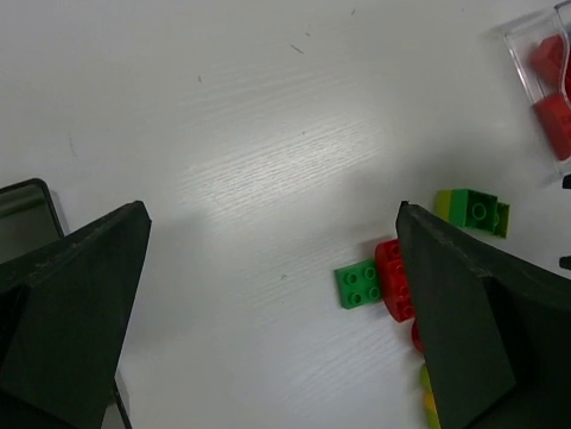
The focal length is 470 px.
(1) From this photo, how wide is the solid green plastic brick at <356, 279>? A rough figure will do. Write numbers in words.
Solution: Three centimetres.
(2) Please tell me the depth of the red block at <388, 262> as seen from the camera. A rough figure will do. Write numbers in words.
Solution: Thirty-six centimetres.
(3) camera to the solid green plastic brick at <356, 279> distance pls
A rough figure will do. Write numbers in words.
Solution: Thirty-seven centimetres.
